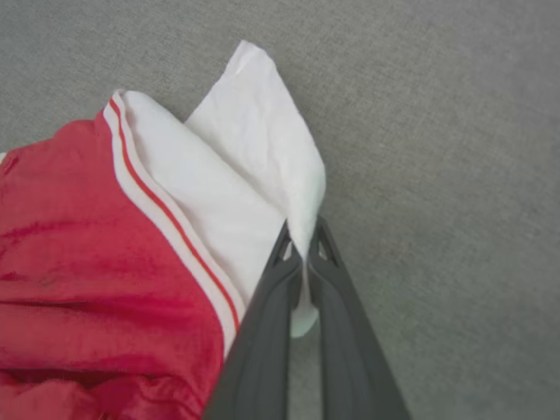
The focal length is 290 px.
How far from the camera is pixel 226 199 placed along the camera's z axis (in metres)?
0.15

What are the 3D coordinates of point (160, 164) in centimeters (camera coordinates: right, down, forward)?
(-6.1, -2.4, 14.9)

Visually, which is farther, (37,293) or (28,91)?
(28,91)

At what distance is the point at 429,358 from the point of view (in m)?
0.12

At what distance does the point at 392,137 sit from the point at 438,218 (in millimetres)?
47

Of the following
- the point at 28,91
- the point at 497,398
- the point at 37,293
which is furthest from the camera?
the point at 28,91

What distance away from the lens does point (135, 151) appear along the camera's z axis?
0.491 feet

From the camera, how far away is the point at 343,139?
0.478ft

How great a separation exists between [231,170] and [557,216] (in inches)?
6.43

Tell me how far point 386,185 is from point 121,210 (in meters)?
0.14

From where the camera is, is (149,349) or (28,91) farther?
(28,91)

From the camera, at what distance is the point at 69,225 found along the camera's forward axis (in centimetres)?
15.6

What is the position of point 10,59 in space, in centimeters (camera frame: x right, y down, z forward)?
(-18.2, -10.2, 19.3)

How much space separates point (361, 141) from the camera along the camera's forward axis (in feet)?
0.47

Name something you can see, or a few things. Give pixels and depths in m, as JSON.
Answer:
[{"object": "white sleeve", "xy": [257, 151], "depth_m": 0.153}]

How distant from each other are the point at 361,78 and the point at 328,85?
0.73 inches

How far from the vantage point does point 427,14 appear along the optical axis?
0.15 metres

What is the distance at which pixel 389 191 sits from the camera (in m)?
0.14
